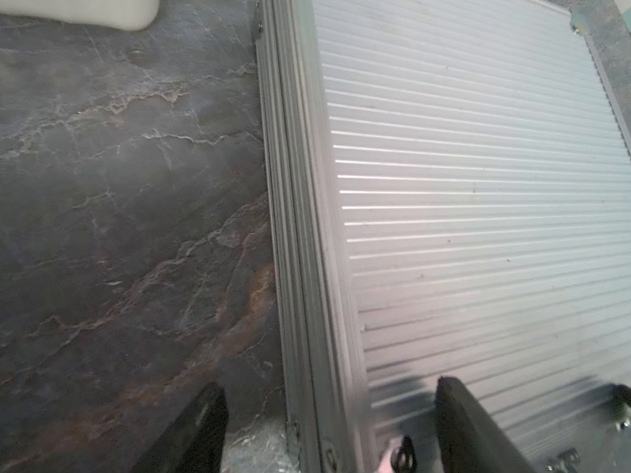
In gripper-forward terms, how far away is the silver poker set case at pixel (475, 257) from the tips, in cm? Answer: 4
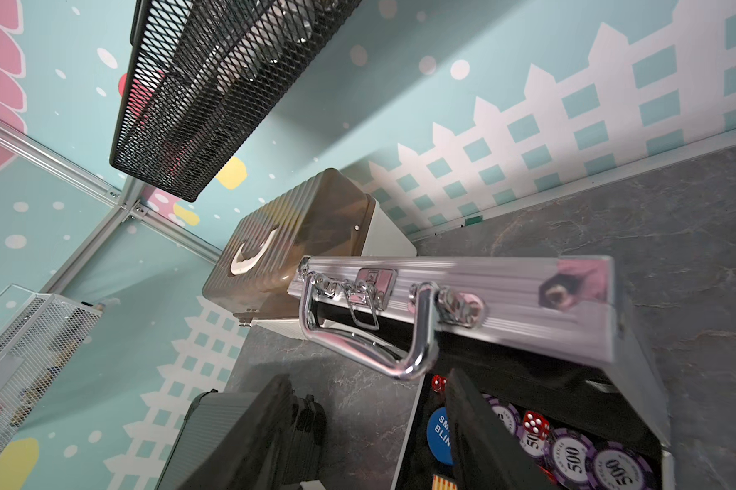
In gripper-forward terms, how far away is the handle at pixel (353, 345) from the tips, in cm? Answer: 4
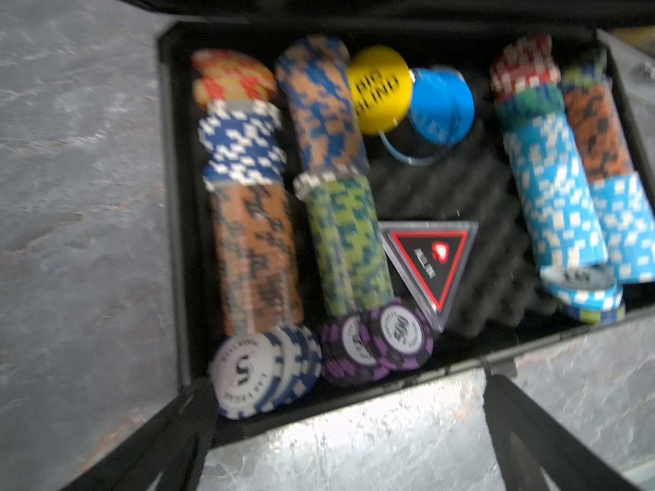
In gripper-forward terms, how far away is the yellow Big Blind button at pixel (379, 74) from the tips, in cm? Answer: 14
